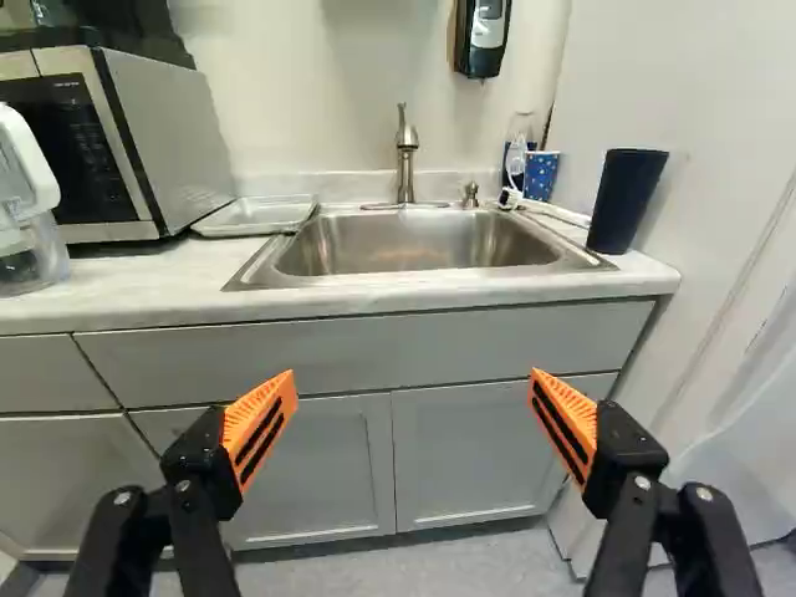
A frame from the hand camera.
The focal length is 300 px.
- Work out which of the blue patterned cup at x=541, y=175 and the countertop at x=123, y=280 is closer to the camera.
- The countertop
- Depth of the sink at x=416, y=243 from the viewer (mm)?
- Around 872 millimeters
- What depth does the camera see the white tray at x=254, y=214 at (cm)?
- Around 77.9 centimeters
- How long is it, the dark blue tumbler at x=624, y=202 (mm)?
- Around 169 millimeters
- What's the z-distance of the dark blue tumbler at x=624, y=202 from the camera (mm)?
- Around 491 millimeters
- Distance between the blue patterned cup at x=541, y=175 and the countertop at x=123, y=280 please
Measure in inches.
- Around 36.6 inches
